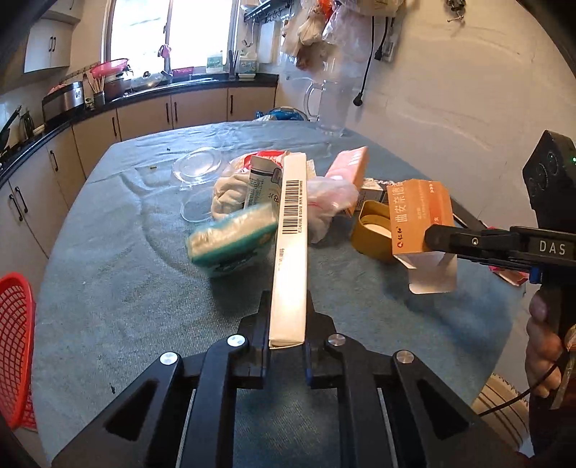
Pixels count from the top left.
Query: How long would a straight line from the spot at [395, 225] to the spot at [361, 131] be? [centimetres]
Result: That's roughly 74.7 centimetres.
Query: How long would a straight line from the spot at [440, 273] to the spot at [157, 303] be? [centimetres]
Result: That's roughly 21.7 centimetres.
Query: How long would a straight line from the spot at [331, 340] to the spot at [217, 104] be? [centimetres]
Result: That's roughly 149.1 centimetres.
Query: What's the distance to the spot at [157, 303] from the camera position? [centimetres]
Result: Estimated at 14.6 centimetres.
Query: Say the depth of the spot at [331, 340]. [centimetres]
Result: Depth: 7.7 centimetres.
Query: Find the depth of the spot at [217, 104]. [centimetres]
Result: I'd estimate 117.2 centimetres.
Query: What's the distance to the spot at [361, 131] from the camera position? [centimetres]
Result: The depth is 74.3 centimetres.
Query: I need to know which is nearer the camera, the spot at [440, 273] or the spot at [222, 65].
Result: Should be the spot at [440, 273].
